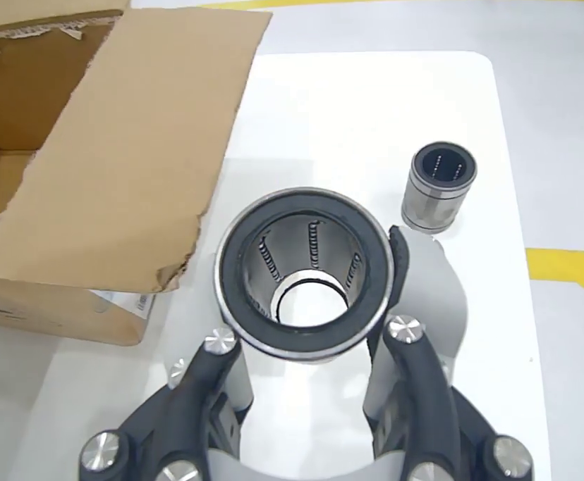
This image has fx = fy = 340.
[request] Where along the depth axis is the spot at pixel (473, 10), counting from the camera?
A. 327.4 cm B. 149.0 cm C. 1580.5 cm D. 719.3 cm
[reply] B
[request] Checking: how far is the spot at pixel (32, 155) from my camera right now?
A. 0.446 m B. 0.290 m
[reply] A
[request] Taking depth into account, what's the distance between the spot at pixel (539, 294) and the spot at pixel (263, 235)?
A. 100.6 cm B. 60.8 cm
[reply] A
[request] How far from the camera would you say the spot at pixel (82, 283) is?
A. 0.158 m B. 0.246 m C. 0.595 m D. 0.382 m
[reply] A
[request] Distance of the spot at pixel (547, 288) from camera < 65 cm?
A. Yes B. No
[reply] B
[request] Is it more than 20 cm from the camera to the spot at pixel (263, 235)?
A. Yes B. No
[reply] B
